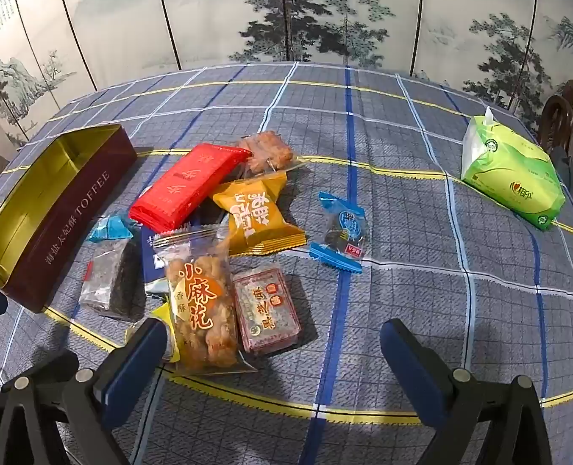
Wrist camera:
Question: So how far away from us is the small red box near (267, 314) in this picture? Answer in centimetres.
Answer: It's about 14.2 cm away.

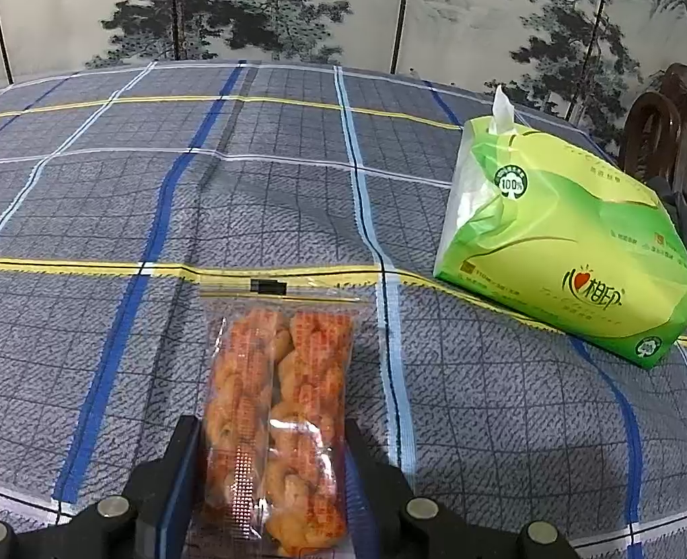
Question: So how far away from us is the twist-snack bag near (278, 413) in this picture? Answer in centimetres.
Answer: It's about 10.2 cm away.

